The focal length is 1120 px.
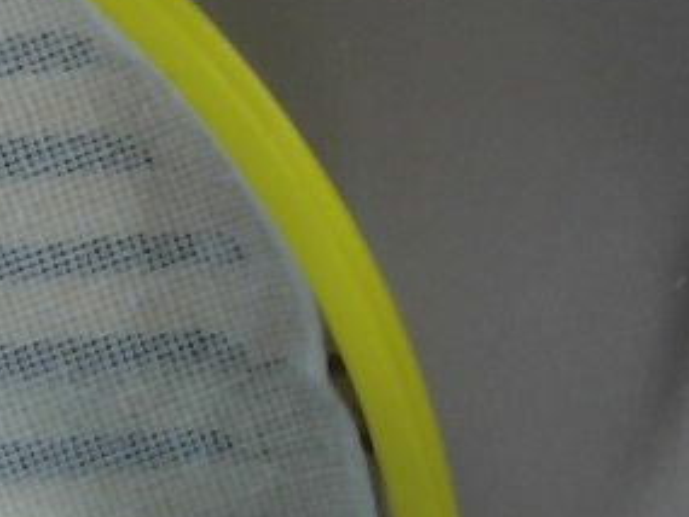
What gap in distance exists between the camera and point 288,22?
0.563ft

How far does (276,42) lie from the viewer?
17.2cm

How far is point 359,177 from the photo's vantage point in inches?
6.92

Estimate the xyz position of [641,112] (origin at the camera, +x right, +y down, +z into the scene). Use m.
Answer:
(0.047, -0.023, 0.179)

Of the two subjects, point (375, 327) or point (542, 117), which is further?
point (542, 117)

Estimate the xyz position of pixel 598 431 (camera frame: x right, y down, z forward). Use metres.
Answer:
(0.041, 0.028, 0.185)

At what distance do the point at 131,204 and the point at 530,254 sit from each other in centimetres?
6.6

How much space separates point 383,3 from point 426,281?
44mm

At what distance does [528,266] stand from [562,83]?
3.0 centimetres

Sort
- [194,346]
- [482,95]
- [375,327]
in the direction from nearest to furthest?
[375,327] < [194,346] < [482,95]

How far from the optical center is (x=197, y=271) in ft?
0.50

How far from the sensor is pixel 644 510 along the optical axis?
0.19 m

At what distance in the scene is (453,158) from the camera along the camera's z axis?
177 millimetres

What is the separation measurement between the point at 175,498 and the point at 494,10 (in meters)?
0.09

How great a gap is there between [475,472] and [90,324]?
0.07 m

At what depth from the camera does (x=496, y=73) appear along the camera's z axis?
0.577 feet

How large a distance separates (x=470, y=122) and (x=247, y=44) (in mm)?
37

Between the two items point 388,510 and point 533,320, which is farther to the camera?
point 533,320

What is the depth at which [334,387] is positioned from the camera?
0.15 m

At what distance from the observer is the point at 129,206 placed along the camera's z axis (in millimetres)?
151

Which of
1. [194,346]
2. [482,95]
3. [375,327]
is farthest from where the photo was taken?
[482,95]

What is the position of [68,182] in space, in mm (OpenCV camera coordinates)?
(-38, -10, 150)
